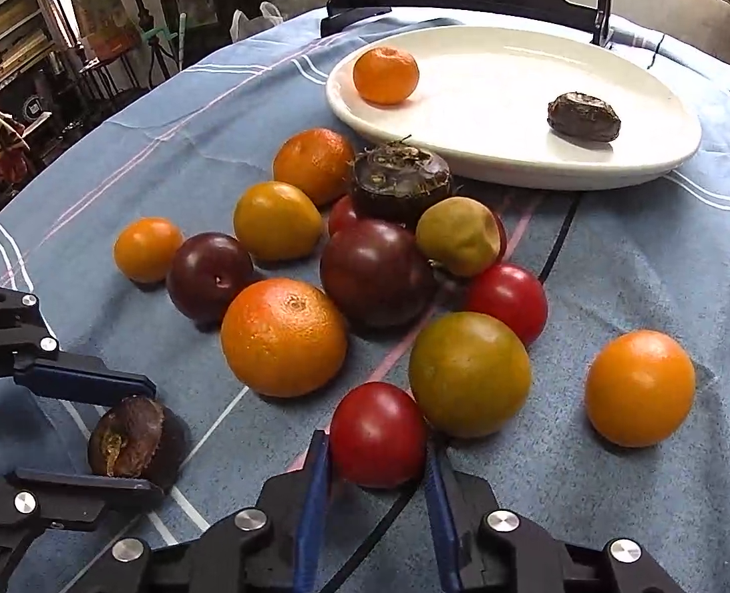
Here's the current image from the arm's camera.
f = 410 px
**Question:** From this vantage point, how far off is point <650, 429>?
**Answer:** Seen from the camera, point <650, 429> lies at a depth of 9.5 centimeters.

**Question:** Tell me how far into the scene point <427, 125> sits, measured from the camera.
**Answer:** The estimated depth of point <427, 125> from the camera is 24.4 centimeters.

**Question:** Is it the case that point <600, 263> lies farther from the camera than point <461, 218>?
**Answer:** yep

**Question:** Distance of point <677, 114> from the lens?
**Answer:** From the look of it, point <677, 114> is 20.2 centimeters from the camera.

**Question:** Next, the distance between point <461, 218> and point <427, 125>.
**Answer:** The real-world distance between point <461, 218> and point <427, 125> is approximately 14.2 centimeters.

